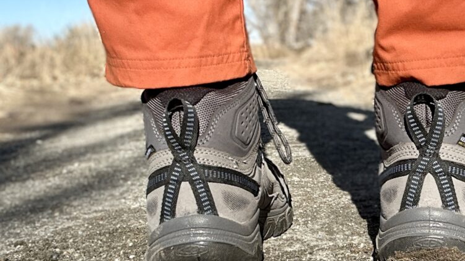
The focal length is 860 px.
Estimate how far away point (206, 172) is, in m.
0.67
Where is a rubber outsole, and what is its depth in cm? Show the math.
Position in the image: (210, 245)
Edge pixels: (145, 258), (290, 226)
Apparent size = √((290 - 145)² + (258 - 226)²) = 148 px
Actual size ≈ 11.2 cm
Distance = focal length × actual size / apparent size = 860 × 11.2 / 148 = 65.1 cm
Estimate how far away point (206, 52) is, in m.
0.65
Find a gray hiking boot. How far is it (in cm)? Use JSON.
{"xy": [210, 179], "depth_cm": 67.0}
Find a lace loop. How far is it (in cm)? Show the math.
Position in the image: (427, 155)
Edge pixels: (422, 93), (445, 208)
Apparent size = √((445 - 422)² + (208 - 93)²) = 117 px
Actual size ≈ 9.3 cm
Distance = focal length × actual size / apparent size = 860 × 9.3 / 117 = 68.4 cm
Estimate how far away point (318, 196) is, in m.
0.86
